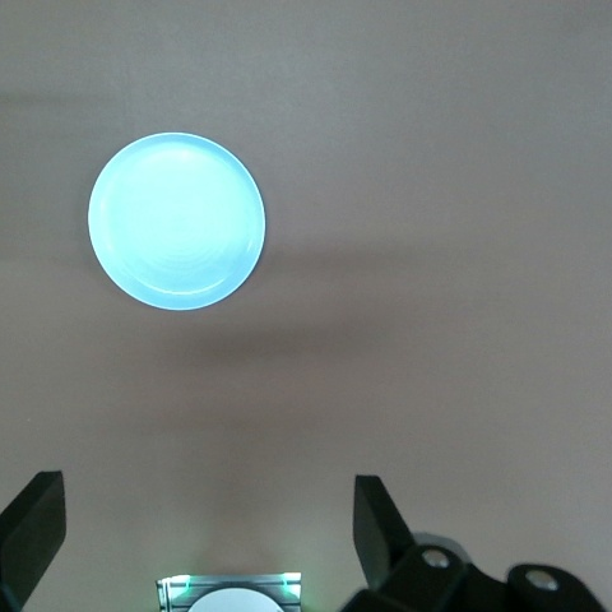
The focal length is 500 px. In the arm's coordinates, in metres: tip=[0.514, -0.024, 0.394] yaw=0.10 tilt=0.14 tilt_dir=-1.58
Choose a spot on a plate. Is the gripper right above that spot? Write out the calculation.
Plate: at (176, 219)
Going straight down, the gripper lands at: (238, 272)
Error right in the picture ≈ -0.066 m
Error up in the picture ≈ 0.056 m
Picture right, in the arm's axes = (cos(yaw), sin(yaw)) = (cos(0.10), sin(0.10)) = (0.995, 0.100)
Picture up, in the arm's axes = (-sin(yaw), cos(yaw)) = (-0.100, 0.995)
Move = error right × picture right + error up × picture up = -0.066 × (0.995, 0.100) + 0.056 × (-0.100, 0.995) = (-0.071, 0.049) m
Goal = tip + move = (0.514, -0.024) + (-0.071, 0.049) = (0.443, 0.025) m
Distance to move = √((-0.071)² + 0.049²) = 0.086 m
Lined up (within 0.02 m)? 0.086 ≥ 0.02, so no
